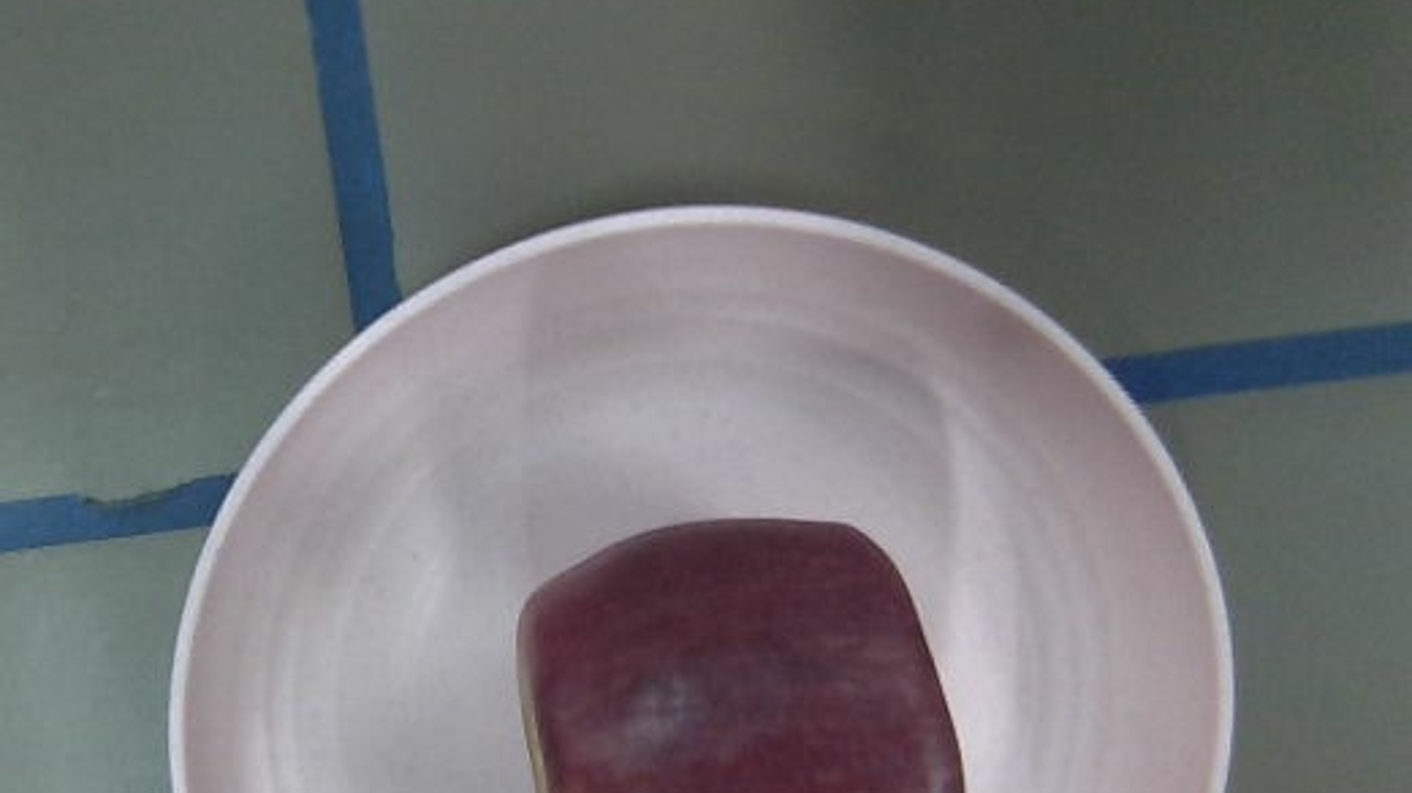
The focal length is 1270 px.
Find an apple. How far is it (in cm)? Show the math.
Location: (745, 740)
Endpoints: (537, 781), (950, 720)
Apparent size = sqrt((950 - 537)^2 + (781 - 720)^2) = 417 px
Physical size: about 5.9 cm
Distance from the camera = focal length * physical size / apparent size = 1270 * 5.9 / 417 = 18.0 cm
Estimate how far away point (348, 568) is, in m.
0.24
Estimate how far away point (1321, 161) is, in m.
0.24
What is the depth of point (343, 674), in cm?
24.7
